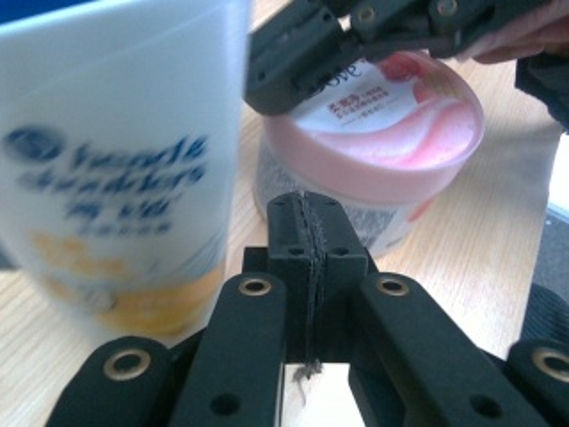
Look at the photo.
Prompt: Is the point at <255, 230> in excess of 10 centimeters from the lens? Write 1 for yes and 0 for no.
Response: 1

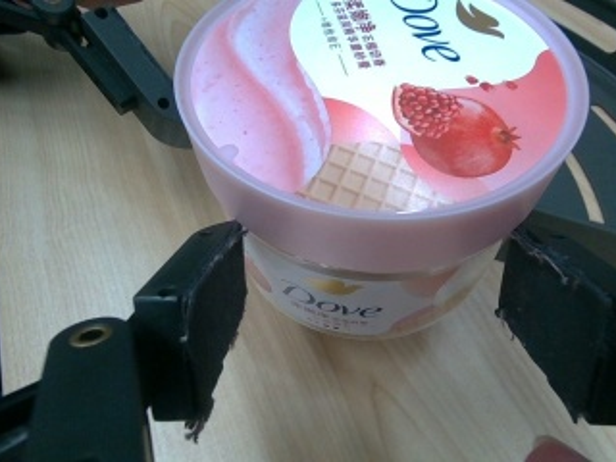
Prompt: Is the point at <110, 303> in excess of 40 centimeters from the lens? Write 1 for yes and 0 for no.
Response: 0

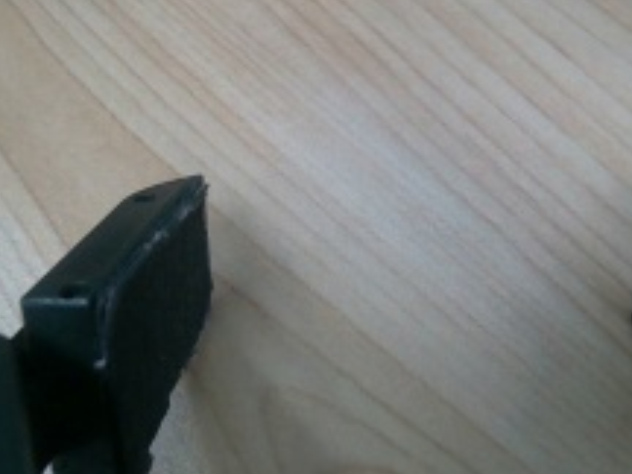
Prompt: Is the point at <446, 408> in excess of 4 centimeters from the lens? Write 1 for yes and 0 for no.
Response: 1

